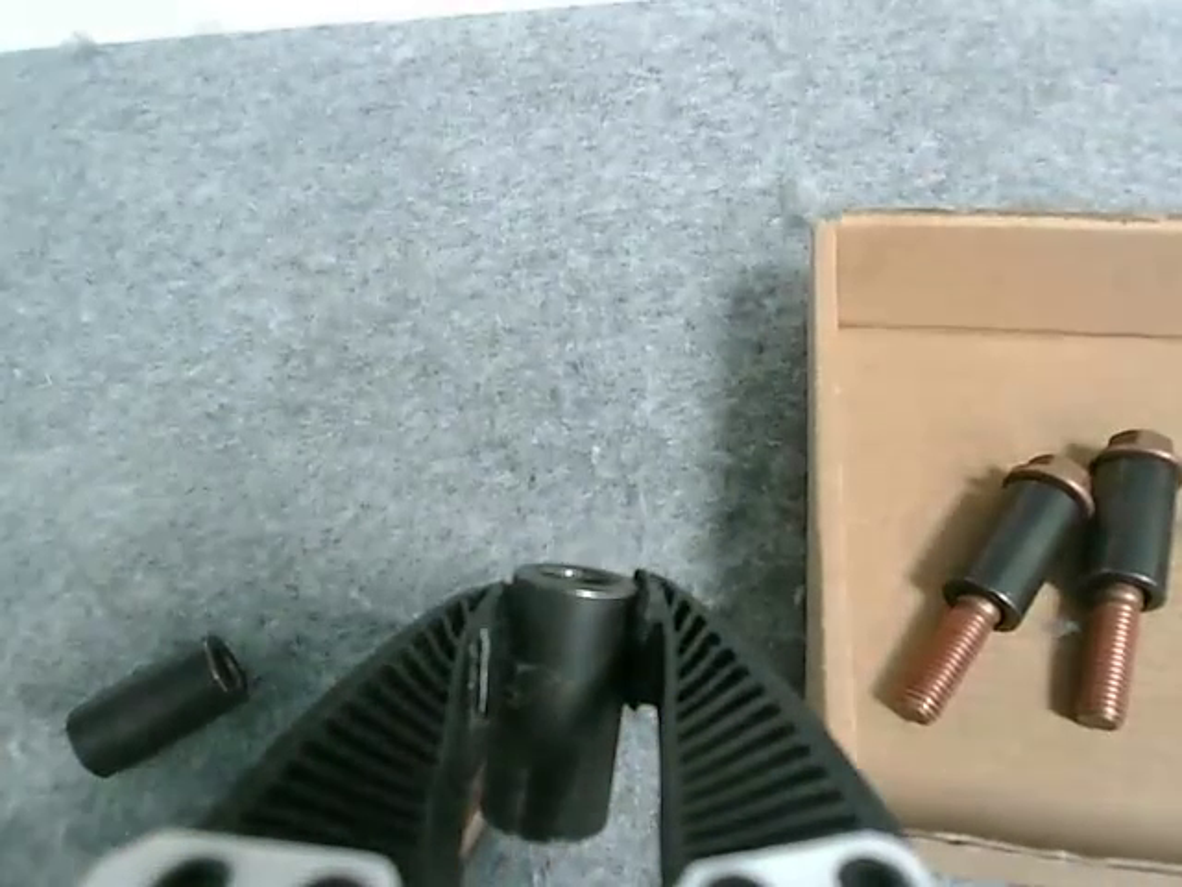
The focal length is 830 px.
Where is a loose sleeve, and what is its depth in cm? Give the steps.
Location: (157, 706)
Edges: (137, 672), (177, 740)
Size in the image = √((177 − 137)² + (740 − 672)²) = 79 px
Actual size ≈ 1.8 cm
Distance = focal length × actual size ÷ size in the image = 830 × 1.8 ÷ 79 = 18.9 cm
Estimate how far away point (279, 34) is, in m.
0.376
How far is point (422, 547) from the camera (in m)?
0.218
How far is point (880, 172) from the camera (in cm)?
29.3
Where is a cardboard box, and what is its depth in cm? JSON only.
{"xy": [959, 278], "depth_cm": 23.2}
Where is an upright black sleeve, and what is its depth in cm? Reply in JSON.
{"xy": [553, 721], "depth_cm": 11.7}
